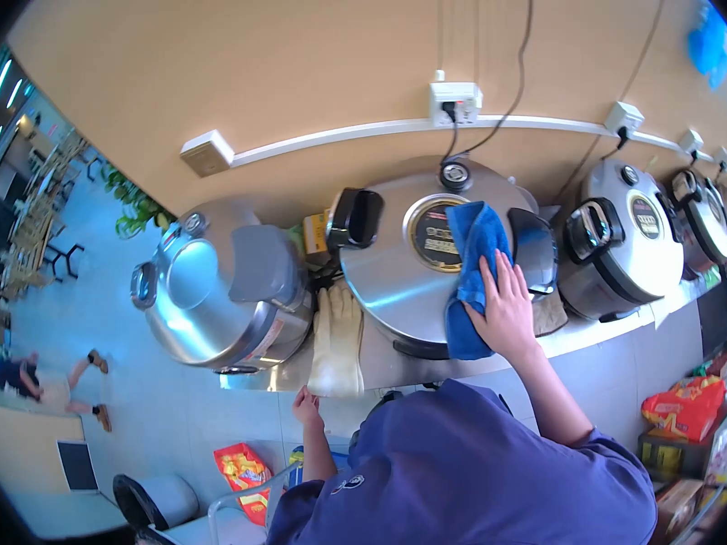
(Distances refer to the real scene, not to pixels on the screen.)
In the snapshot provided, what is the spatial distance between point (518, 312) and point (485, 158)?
43.5cm

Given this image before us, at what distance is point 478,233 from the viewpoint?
45.5 centimetres

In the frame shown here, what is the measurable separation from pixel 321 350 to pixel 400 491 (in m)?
0.57

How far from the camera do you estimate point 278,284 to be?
1.684ft

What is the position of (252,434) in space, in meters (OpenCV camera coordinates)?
(-0.712, 1.035, 1.468)

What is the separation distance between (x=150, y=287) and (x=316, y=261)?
1.578ft

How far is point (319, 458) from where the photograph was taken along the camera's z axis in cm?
50.3

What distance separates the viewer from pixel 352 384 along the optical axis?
729mm

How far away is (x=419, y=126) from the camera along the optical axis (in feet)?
1.56

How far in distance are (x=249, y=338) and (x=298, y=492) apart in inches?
11.94

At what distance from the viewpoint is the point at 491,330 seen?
1.261 ft

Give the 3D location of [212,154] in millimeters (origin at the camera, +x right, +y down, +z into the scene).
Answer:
(-295, -225, 450)

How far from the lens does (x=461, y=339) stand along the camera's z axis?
42.0cm

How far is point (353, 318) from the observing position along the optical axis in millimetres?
783

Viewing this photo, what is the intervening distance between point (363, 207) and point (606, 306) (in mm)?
765

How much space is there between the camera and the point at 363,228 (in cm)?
56.1

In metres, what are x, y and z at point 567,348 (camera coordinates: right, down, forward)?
(0.952, 0.363, 1.023)
